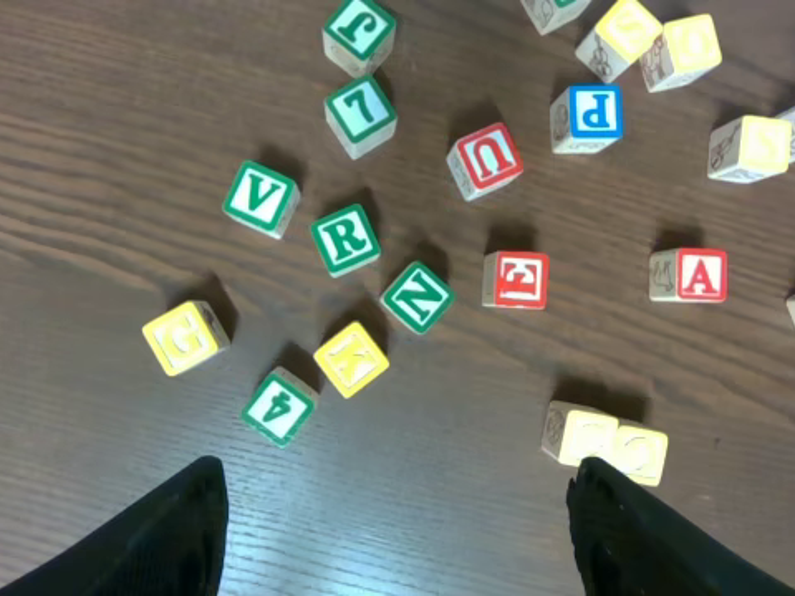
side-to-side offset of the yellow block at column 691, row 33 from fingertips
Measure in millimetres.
169 mm to the right
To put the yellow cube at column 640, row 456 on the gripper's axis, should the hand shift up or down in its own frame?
Down
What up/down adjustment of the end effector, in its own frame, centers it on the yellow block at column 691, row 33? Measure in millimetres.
74 mm up
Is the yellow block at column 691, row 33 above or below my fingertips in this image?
Above
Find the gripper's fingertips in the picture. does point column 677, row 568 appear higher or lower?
Lower
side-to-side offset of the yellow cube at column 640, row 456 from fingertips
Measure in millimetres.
136 mm to the right
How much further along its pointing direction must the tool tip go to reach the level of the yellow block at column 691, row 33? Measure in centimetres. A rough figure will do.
Approx. 27 cm
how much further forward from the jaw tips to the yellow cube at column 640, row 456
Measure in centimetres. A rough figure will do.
Approx. 16 cm
